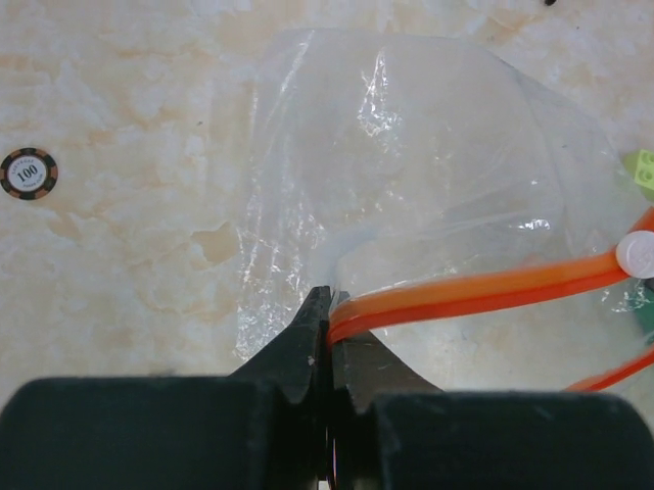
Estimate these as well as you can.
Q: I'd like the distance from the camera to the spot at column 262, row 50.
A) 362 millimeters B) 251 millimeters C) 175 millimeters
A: A)
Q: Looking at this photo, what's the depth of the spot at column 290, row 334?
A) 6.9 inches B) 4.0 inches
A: B)
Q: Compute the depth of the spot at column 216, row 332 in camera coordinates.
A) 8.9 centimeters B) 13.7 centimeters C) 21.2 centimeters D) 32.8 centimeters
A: D)
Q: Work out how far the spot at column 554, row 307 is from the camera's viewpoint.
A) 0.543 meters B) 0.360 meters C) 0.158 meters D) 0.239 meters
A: B)
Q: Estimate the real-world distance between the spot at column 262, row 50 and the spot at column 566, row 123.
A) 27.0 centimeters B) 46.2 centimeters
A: A)
